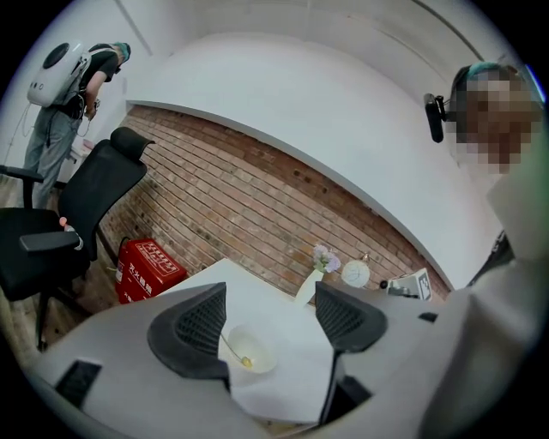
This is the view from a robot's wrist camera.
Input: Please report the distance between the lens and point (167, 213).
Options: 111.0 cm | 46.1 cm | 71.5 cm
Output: 71.5 cm
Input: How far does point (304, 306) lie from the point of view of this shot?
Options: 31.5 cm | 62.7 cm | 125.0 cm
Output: 62.7 cm
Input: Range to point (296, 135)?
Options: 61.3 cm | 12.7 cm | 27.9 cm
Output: 61.3 cm
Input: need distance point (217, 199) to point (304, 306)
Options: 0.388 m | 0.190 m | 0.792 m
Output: 0.792 m
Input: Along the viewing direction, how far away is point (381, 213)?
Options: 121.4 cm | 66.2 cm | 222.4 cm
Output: 66.2 cm
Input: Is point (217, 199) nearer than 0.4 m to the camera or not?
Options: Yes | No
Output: No
